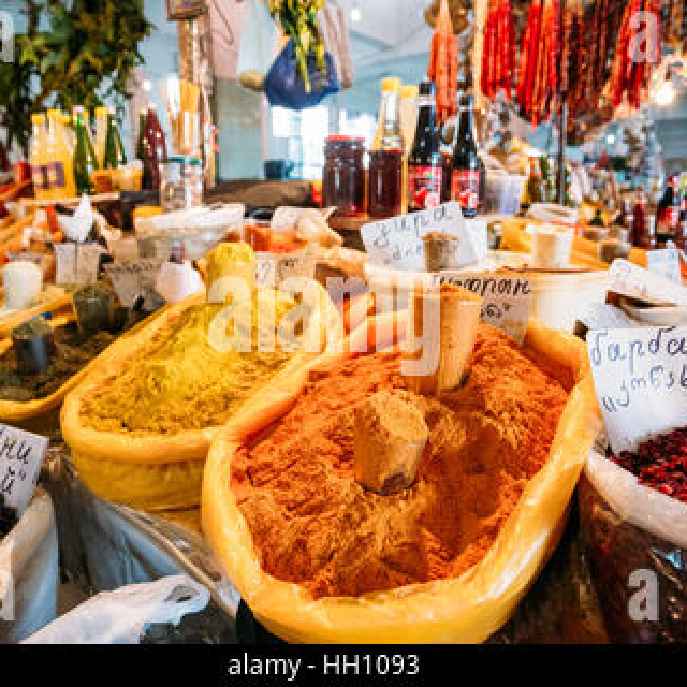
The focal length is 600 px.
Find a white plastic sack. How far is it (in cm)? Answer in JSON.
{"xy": [125, 612], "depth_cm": 61.6}
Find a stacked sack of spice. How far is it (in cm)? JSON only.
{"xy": [404, 479], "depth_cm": 58.9}
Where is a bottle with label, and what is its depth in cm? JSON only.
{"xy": [387, 157], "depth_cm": 133.3}
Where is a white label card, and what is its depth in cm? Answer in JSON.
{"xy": [681, 374], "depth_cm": 61.6}
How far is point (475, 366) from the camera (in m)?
0.71
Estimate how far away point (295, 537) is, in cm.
58.0
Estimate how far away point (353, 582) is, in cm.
53.2
